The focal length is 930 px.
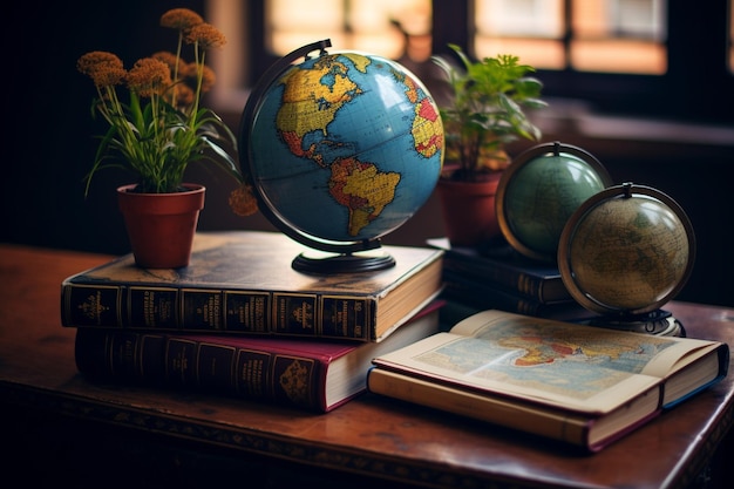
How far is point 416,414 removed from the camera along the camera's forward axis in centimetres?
121

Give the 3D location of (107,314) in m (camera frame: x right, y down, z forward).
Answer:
(-0.38, 0.10, 1.36)

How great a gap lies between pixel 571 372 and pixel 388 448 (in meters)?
0.26

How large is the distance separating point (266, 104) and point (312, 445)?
1.65ft

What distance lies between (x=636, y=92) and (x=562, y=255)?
171 centimetres

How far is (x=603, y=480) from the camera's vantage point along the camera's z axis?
100 cm

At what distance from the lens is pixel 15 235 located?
3.97 meters

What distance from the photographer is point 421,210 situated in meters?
3.08

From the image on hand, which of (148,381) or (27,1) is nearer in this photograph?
(148,381)

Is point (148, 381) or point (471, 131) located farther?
point (471, 131)

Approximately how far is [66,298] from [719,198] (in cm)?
185

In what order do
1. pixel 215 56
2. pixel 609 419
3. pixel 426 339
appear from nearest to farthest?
pixel 609 419
pixel 426 339
pixel 215 56

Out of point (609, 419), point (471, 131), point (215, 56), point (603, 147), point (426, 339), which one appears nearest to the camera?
point (609, 419)

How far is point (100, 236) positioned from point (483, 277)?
2601mm

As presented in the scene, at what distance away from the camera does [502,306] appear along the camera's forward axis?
149 centimetres

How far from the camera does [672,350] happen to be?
123 centimetres

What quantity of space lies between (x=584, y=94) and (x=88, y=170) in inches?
79.5

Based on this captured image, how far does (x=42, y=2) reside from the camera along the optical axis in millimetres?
3730

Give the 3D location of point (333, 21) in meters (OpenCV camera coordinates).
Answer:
(-0.12, -0.81, 3.35)

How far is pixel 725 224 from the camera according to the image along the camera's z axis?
2.55 metres

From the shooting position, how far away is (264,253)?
156 cm

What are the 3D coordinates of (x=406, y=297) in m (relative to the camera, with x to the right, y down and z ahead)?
(0.06, 0.08, 1.40)

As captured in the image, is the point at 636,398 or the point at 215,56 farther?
the point at 215,56
